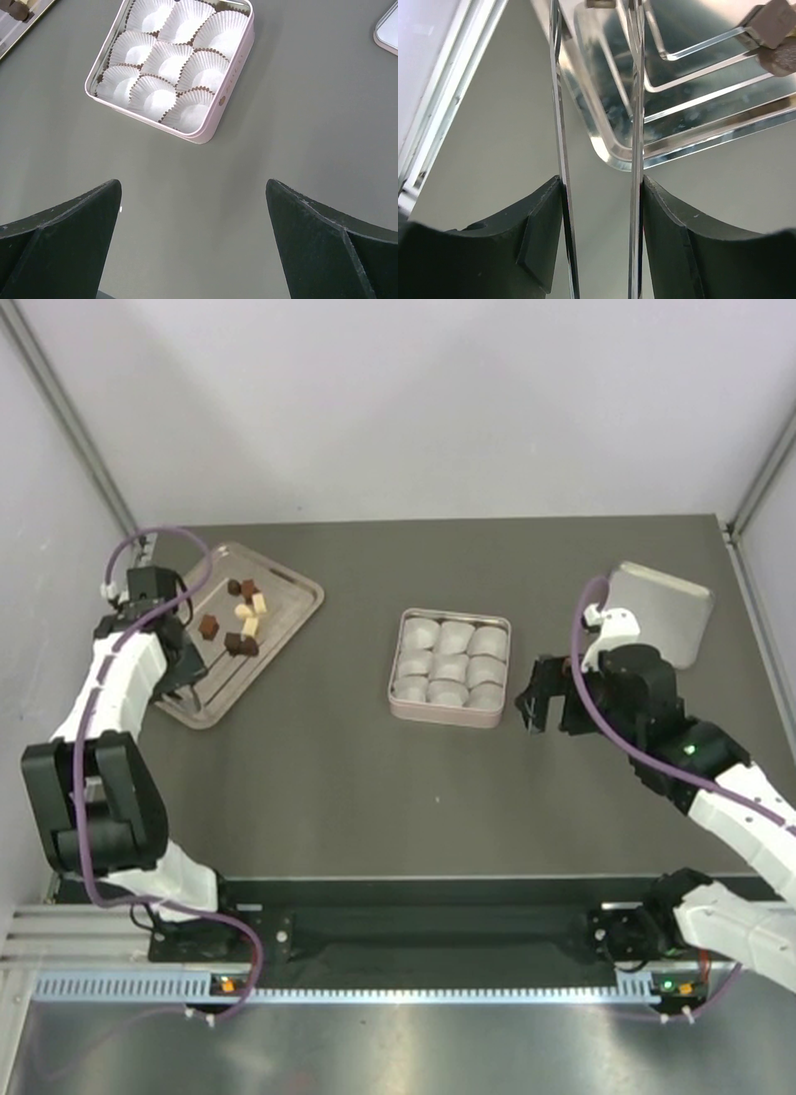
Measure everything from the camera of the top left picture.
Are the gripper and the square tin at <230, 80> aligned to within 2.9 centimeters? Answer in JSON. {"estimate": false}
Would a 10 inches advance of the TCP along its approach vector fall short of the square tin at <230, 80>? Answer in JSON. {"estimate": false}
